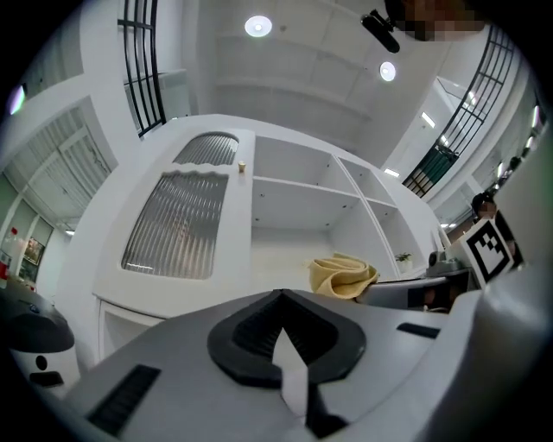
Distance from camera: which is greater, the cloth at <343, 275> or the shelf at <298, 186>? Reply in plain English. Depth comparison of the cloth at <343, 275> and the shelf at <298, 186>: the farther is the shelf.
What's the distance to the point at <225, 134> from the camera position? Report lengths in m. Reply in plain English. Along the camera's viewing axis, the point at <225, 134> is 0.432 metres out.
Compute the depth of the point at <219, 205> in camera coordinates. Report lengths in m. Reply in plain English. Looking through the camera, the point at <219, 205> is about 0.253 metres away.
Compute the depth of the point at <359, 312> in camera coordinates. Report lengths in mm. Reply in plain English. Looking through the camera, the point at <359, 312> is about 62 millimetres away.
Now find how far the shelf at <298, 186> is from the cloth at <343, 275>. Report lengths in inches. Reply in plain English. The real-world distance between the cloth at <343, 275> and the shelf at <298, 186> is approximately 11.5 inches.
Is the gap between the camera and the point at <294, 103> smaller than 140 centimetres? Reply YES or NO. NO
